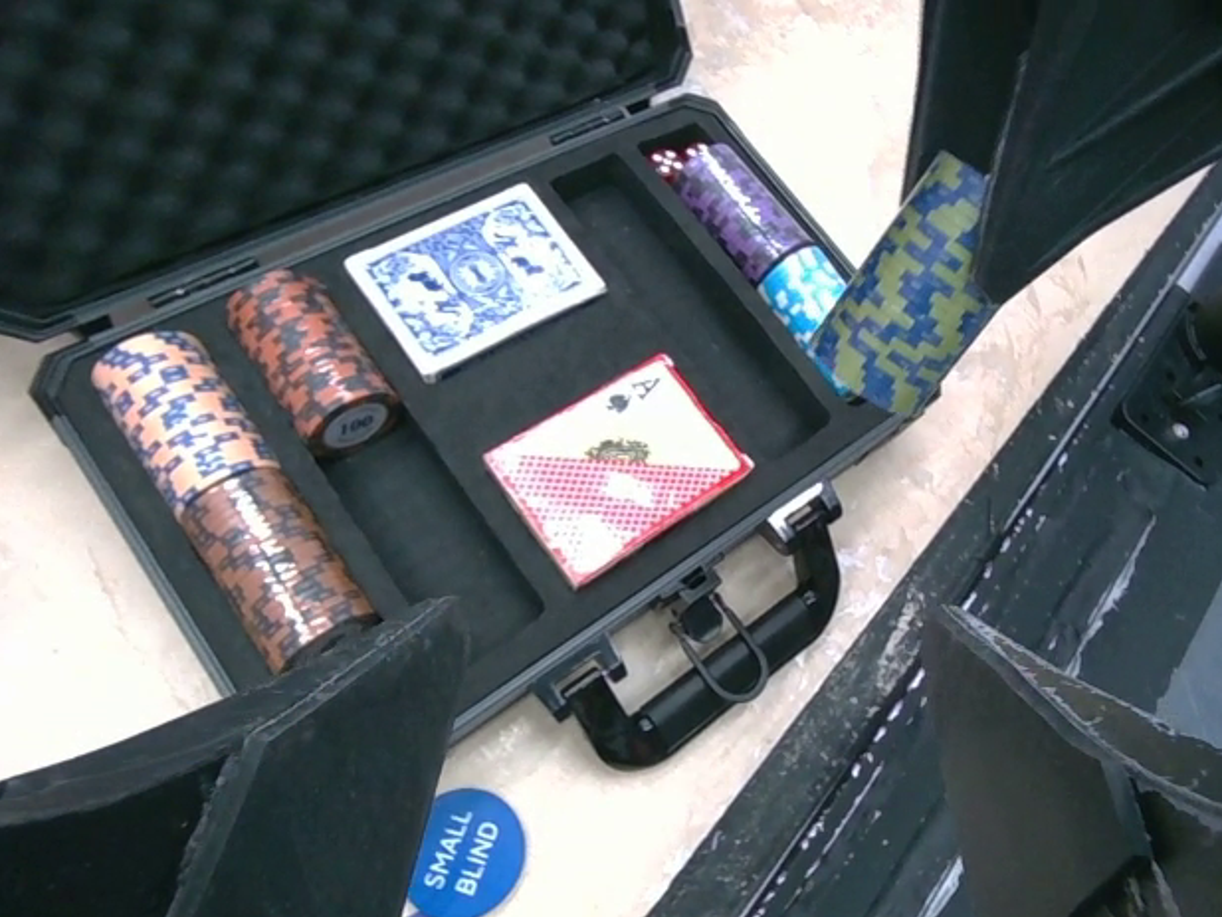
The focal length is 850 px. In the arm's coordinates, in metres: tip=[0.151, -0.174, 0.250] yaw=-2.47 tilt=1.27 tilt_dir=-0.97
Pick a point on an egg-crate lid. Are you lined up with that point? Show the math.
Egg-crate lid: pixel (127, 133)
Where the gripper would land, going straight down: (586, 761)
Error right in the image ≈ -0.202 m
Error up in the image ≈ 0.220 m
Image right, in the arm's axes = (cos(yaw), sin(yaw)) = (cos(-2.47), sin(-2.47)) = (-0.783, -0.622)
Image up, in the arm's axes = (-sin(yaw), cos(yaw)) = (0.622, -0.783)
Move = error right × image right + error up × image up = -0.202 × (-0.783, -0.622) + 0.220 × (0.622, -0.783) = (0.295, -0.047) m
Goal = tip + move = (0.151, -0.174) + (0.295, -0.047) = (0.446, -0.221) m
Length of the move = √(0.295² + (-0.047)²) = 0.299 m
Lined up (within 0.02 m)? 0.299 ≥ 0.02, so no
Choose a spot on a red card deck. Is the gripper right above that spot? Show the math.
Red card deck: pixel (628, 460)
Where the gripper would land, going straight down: (586, 761)
Error right in the image ≈ 0.004 m
Error up in the image ≈ 0.113 m
Image right, in the arm's axes = (cos(yaw), sin(yaw)) = (cos(-2.47), sin(-2.47)) = (-0.783, -0.622)
Image up, in the arm's axes = (-sin(yaw), cos(yaw)) = (0.622, -0.783)
Move = error right × image right + error up × image up = 0.004 × (-0.783, -0.622) + 0.113 × (0.622, -0.783) = (0.067, -0.091) m
Goal = tip + move = (0.151, -0.174) + (0.067, -0.091) = (0.218, -0.265) m
Length of the move = √(0.067² + (-0.091)²) = 0.113 m
Lined up (within 0.02 m)? 0.113 ≥ 0.02, so no
